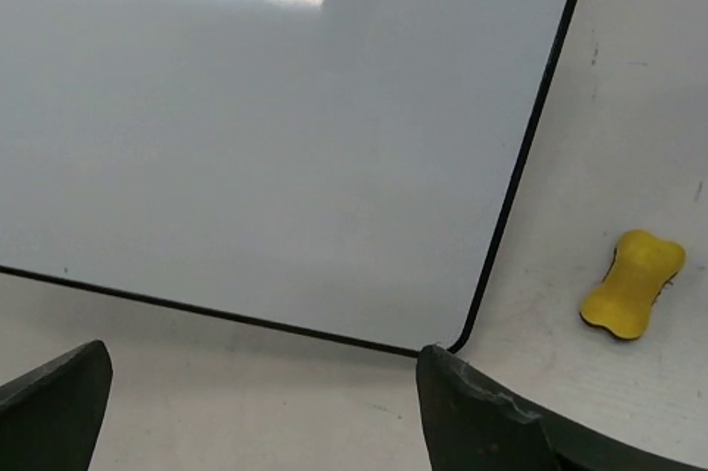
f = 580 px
Actual length of the yellow eraser near (632, 283), please. Measure in meters. -> Judging from the image, the yellow eraser near (632, 283) is about 0.069 metres long.
Tell me how far it is between the yellow eraser near (632, 283) and the whiteboard near (213, 121). Measure in meters. -> Straight-line distance, the yellow eraser near (632, 283) to the whiteboard near (213, 121): 0.286 metres.
